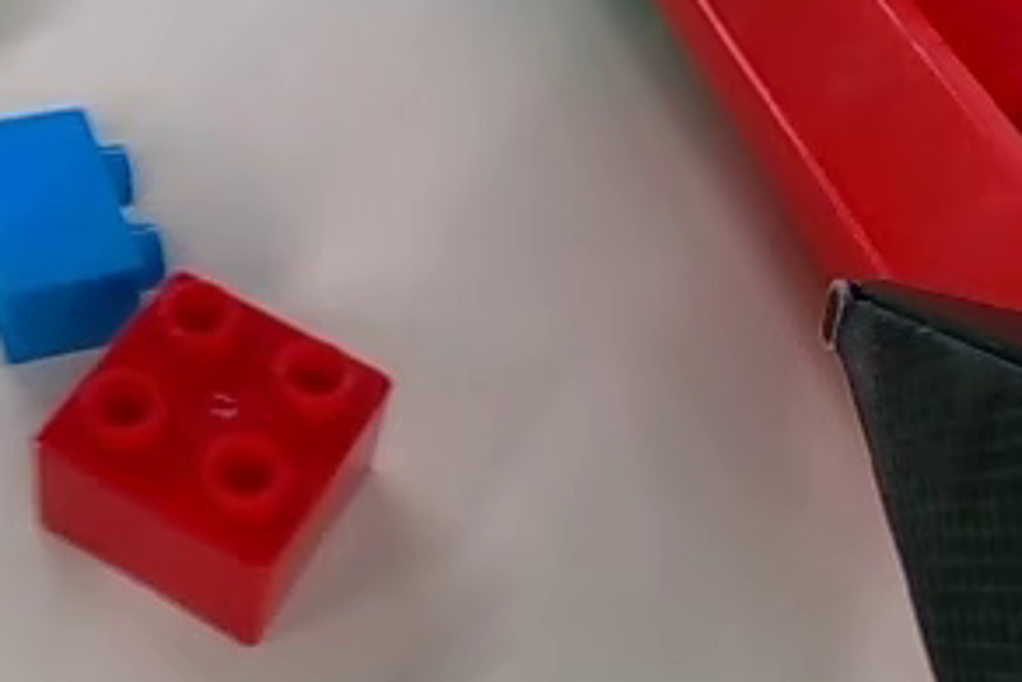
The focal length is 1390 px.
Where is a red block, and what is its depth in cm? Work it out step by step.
Position in the image: (211, 449)
Endpoints: (129, 574), (281, 318)
Apparent size = sqrt((281 - 129)**2 + (574 - 318)**2) = 298 px
Real size ~ 3.6 cm
Distance = focal length * real size / apparent size = 1390 * 3.6 / 298 = 16.8 cm
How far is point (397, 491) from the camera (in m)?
0.178
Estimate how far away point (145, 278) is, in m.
0.183
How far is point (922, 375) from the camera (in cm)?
9.1
